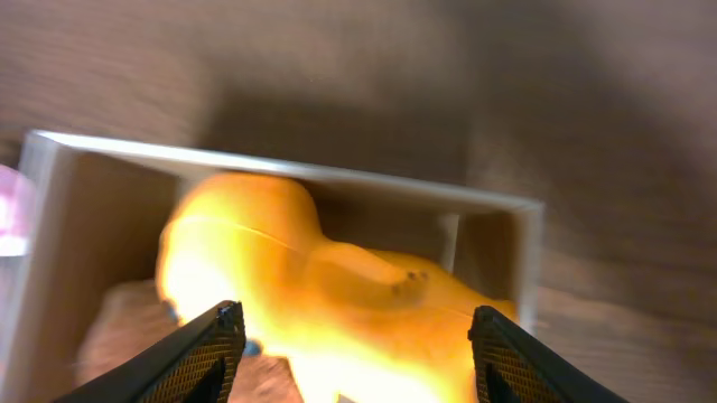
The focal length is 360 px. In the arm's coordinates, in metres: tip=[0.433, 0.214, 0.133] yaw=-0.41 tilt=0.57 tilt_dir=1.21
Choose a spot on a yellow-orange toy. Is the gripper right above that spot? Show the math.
Yellow-orange toy: pixel (360, 311)
Going straight down, the gripper lands at: (358, 311)
Gap right in the picture: about 0.001 m
Gap up in the picture: about -0.001 m
Picture right, in the arm's axes = (cos(yaw), sin(yaw)) = (cos(-0.41), sin(-0.41)) = (0.917, -0.399)
Picture up, in the arm's axes = (-sin(yaw), cos(yaw)) = (0.399, 0.917)
Move = gap right * picture right + gap up * picture up = 0.001 * (0.917, -0.399) + (-0.001) * (0.399, 0.917) = (0.001, -0.001) m
New position = tip + move = (0.433, 0.214) + (0.001, -0.001) = (0.434, 0.213) m
Length of the move = sqrt(0.001^2 + (-0.001)^2) = 0.001 m
Lined up (within 0.02 m)? 0.001 < 0.02, so yes
